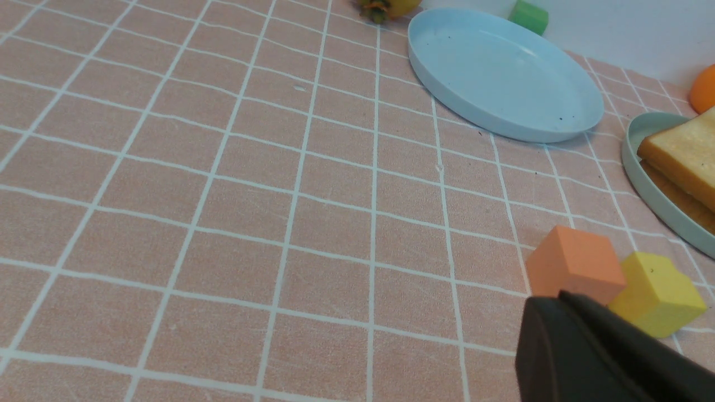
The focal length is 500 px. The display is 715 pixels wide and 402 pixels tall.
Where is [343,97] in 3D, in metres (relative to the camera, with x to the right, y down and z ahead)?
(-0.015, -0.092, 0.421)

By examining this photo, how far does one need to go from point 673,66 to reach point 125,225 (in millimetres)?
623

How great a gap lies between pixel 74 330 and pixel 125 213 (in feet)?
0.228

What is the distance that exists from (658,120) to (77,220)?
0.527 metres

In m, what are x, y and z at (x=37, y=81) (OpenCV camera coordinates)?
(-0.193, -0.075, 0.301)

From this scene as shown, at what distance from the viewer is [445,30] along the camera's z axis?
0.543 m

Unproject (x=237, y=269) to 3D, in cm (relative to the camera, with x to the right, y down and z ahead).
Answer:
(-6.4, 3.2, 26.1)

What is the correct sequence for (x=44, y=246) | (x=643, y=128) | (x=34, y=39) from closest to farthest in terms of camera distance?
1. (x=44, y=246)
2. (x=34, y=39)
3. (x=643, y=128)

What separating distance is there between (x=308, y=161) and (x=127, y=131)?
0.368ft

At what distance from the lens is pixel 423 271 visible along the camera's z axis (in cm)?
31.1

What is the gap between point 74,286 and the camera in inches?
8.76

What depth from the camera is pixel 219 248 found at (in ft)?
0.872

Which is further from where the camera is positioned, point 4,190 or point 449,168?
point 449,168

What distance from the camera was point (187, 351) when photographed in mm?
221

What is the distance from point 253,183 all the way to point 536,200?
9.21 inches

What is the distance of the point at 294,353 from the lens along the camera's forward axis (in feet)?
0.786

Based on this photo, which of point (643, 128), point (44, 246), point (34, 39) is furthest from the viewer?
point (643, 128)

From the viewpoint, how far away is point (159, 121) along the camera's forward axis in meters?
0.317

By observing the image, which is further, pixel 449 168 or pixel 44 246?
pixel 449 168

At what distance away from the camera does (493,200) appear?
395 millimetres

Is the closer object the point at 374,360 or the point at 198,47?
the point at 374,360

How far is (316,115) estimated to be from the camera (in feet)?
1.274

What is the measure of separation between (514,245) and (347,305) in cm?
15.2
